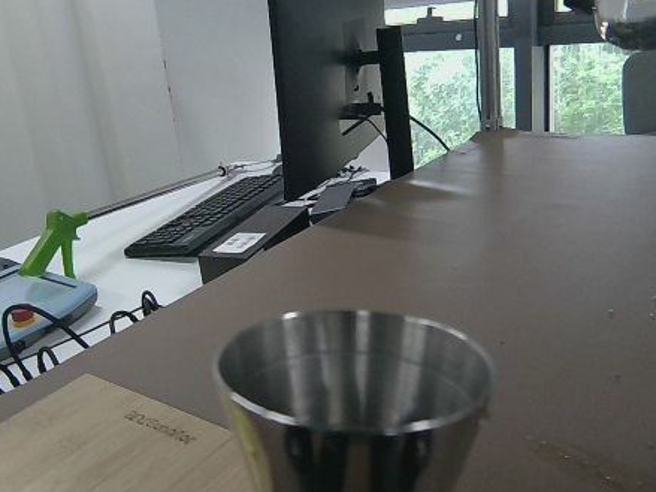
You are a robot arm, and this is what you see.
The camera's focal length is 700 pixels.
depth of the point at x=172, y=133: 2367 mm.
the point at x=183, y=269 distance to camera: 1102 mm.
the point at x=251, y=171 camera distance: 1629 mm.
